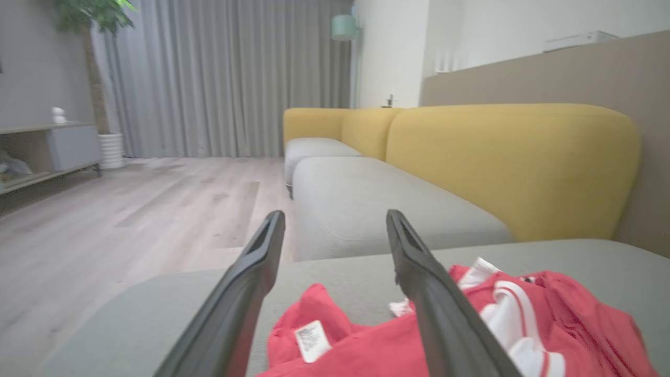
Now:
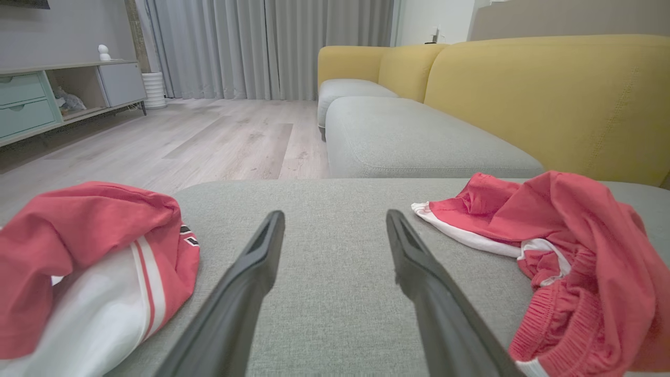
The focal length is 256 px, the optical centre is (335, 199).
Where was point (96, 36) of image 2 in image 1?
[51, 98]
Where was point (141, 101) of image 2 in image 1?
[96, 163]
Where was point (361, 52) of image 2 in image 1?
[324, 113]
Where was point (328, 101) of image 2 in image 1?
[294, 161]
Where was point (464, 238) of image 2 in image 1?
hidden
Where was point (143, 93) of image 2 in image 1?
[98, 155]
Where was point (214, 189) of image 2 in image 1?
[163, 293]
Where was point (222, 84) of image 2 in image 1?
[186, 142]
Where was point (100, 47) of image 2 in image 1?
[55, 109]
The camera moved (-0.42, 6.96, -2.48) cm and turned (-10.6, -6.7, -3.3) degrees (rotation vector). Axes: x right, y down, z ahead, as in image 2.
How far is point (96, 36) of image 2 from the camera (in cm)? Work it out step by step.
In image 1: (51, 98)
Lens distortion: too large to triangulate
Depth by eye ≈ 220.1 cm
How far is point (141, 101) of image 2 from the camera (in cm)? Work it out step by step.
In image 1: (96, 163)
Lens distortion: too large to triangulate
Depth by eye ≈ 242.5 cm
